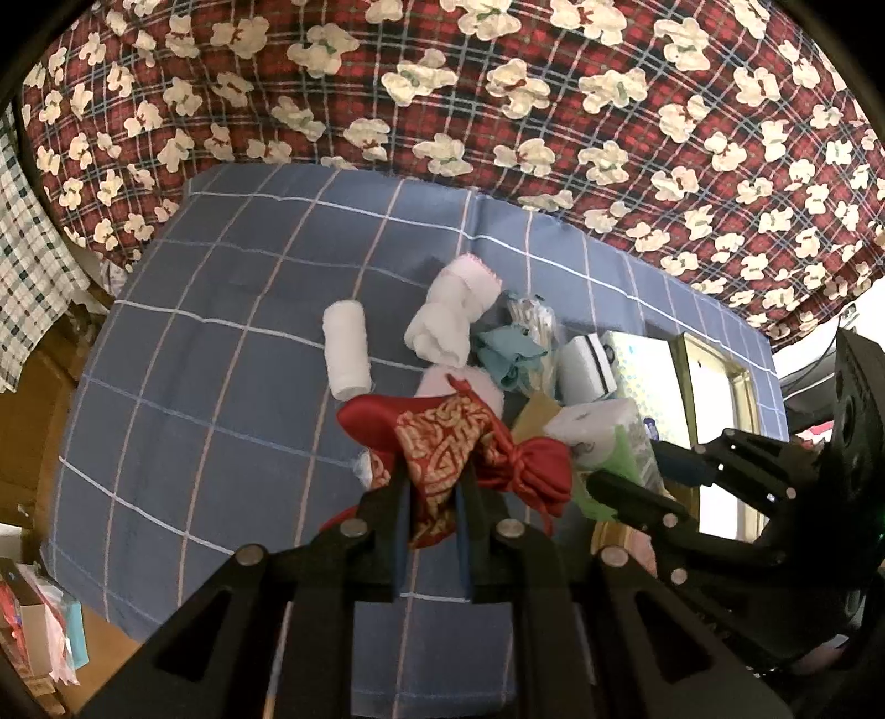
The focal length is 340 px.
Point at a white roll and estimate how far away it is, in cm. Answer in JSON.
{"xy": [348, 365], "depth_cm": 25.4}
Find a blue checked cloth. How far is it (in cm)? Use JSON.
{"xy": [204, 440], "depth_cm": 22.5}
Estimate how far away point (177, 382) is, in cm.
23.6
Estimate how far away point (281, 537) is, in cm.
21.4
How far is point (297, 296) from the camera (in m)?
0.295
